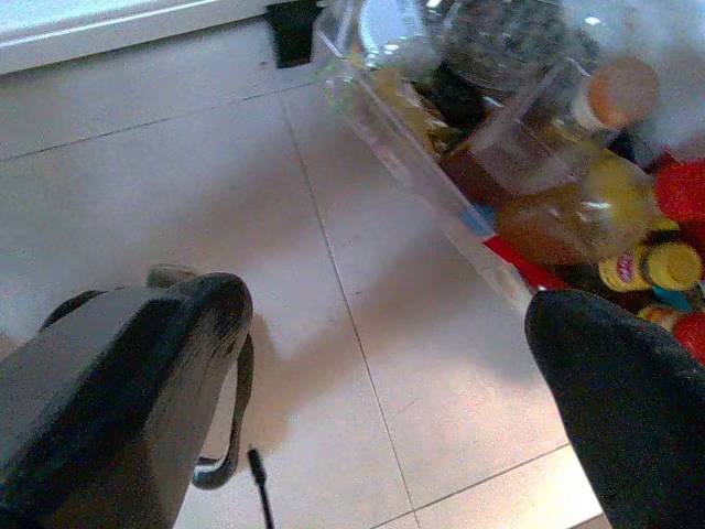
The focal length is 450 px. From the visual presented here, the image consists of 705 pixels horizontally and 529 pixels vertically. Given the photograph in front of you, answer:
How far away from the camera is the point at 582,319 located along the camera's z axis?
0.083 m

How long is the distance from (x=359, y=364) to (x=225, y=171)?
306 mm

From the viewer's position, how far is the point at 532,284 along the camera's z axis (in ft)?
1.232

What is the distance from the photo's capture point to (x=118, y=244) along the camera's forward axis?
0.557 meters

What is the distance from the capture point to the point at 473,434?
1.950 ft

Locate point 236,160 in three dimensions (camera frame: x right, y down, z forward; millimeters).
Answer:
(-150, -128, 578)

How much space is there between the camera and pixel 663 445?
6.4 centimetres

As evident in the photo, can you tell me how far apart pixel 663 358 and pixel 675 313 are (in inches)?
13.39

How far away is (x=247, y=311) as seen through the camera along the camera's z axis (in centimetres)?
10.2

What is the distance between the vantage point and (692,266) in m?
0.316

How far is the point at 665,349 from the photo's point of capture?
68mm

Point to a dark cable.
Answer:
[231, 441]

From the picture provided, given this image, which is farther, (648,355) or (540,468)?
(540,468)

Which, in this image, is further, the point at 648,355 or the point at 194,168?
the point at 194,168

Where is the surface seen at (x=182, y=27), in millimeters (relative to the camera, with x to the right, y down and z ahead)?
(-216, -295, 565)

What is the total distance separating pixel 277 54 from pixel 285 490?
1.849 feet

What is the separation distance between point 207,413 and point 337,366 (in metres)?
0.513
